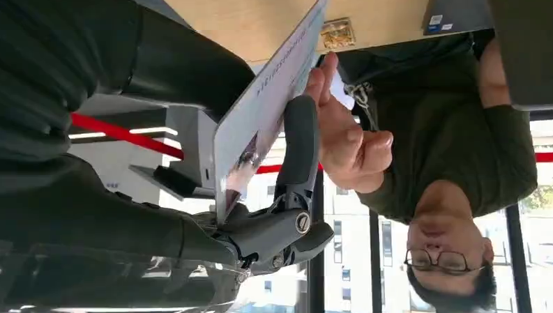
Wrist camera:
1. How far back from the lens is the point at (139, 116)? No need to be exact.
Around 3.5m.
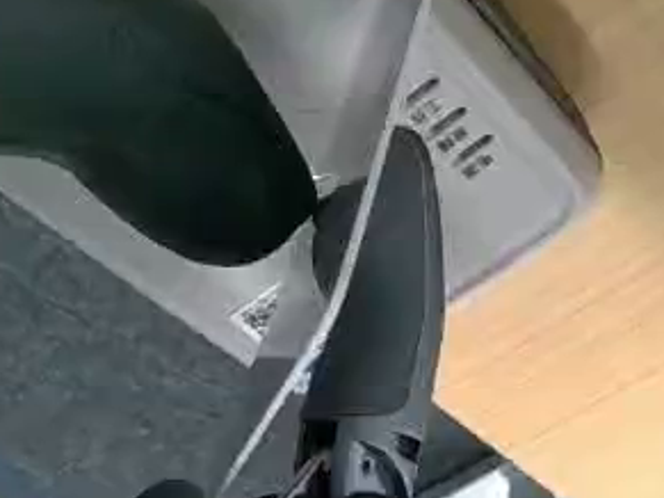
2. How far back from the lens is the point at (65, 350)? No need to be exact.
Around 1.3m.
